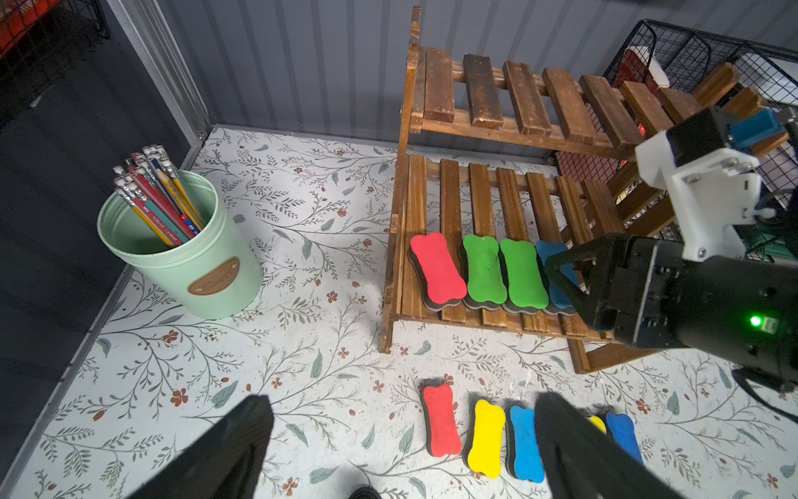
Prompt: Measure how far the blue eraser near (619, 421) sits above or below the gripper's centerline in the wrist view.
Response: Down 25.5 centimetres.

Prompt: Give the straight-line distance between the red eraser near (444, 442) and the tool tip.
Response: Roughly 28.4 centimetres.

Prompt: Let me know the depth of the yellow eraser near (488, 414).
Response: Roughly 34.4 centimetres.

Prompt: right shift needed to reach the green pencil cup? True or false?
Response: False.

Prompt: Find how much the yellow eraser near (488, 414) is above or below the end effector axis, per the wrist camera.
Response: Down 23.8 centimetres.

